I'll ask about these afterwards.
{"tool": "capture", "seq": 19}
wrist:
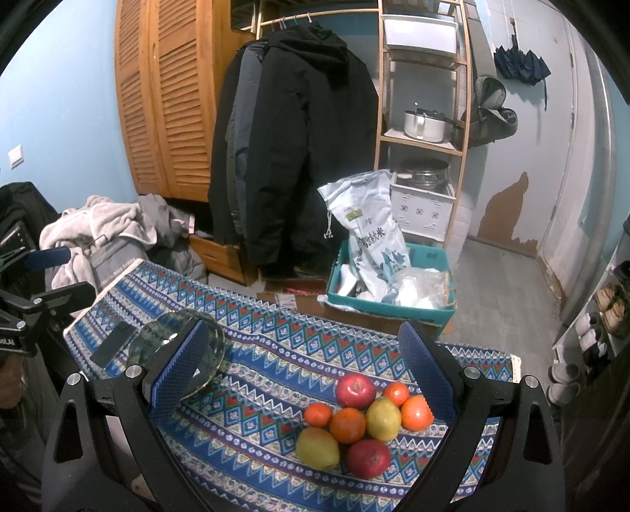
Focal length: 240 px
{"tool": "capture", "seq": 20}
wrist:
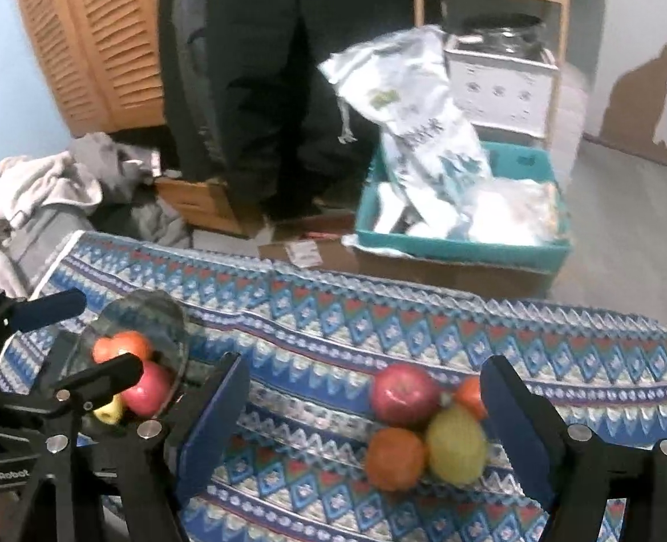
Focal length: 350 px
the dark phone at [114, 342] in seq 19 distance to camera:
45.4 cm
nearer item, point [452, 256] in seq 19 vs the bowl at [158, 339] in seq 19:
the bowl at [158, 339] in seq 19
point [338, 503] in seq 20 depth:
30.5 cm
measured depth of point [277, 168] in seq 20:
69.1 cm
